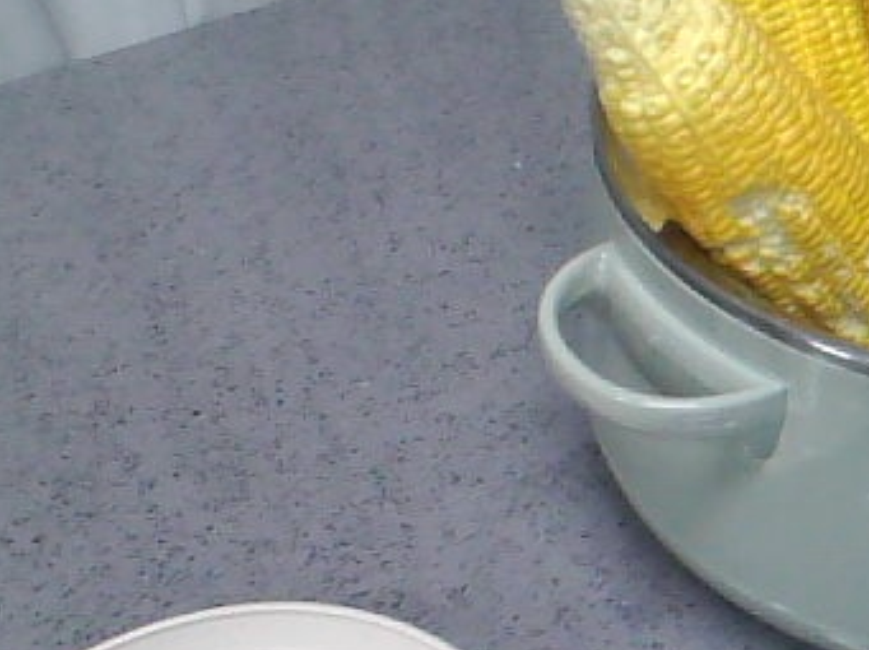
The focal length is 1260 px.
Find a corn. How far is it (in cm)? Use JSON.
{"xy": [745, 151], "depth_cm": 30.3}
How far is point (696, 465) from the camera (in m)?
0.352
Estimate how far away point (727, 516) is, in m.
0.355
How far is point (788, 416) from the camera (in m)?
0.314
